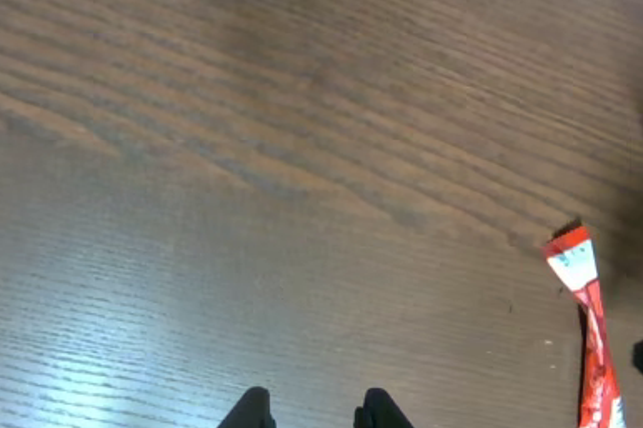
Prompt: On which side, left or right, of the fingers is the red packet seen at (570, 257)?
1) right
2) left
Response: 1

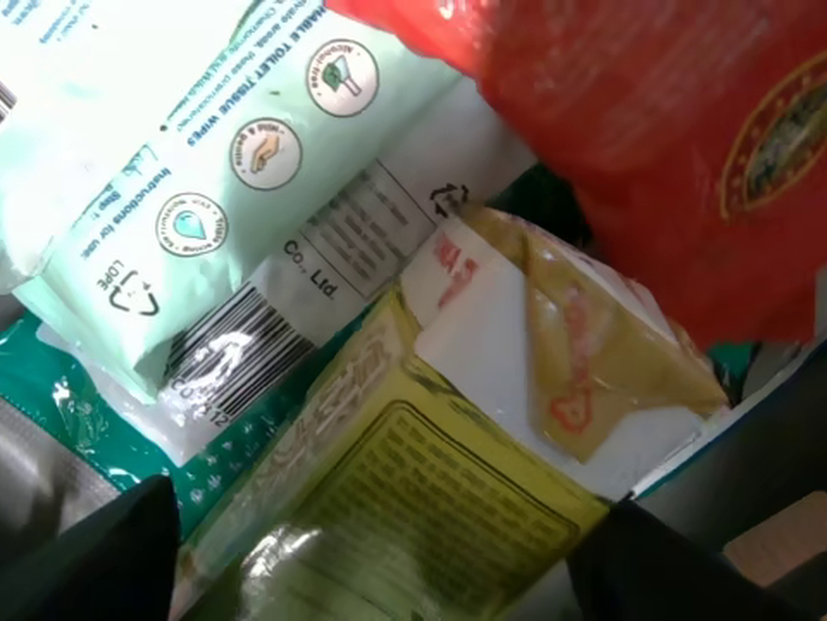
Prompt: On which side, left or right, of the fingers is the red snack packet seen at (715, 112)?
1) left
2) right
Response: 2

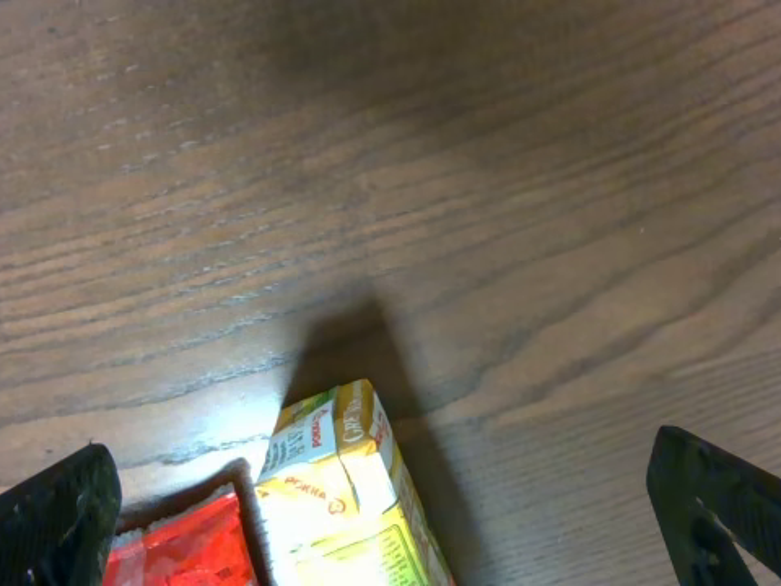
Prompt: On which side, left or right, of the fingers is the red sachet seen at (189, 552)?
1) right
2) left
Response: 2

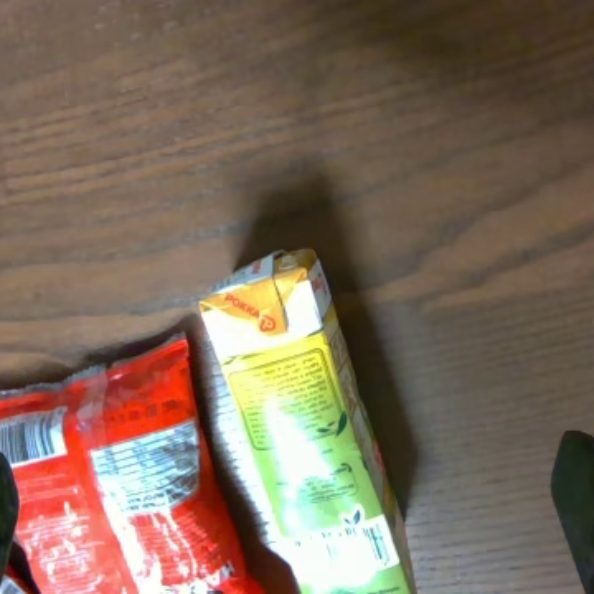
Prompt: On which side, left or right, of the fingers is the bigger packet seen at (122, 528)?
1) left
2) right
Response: 1

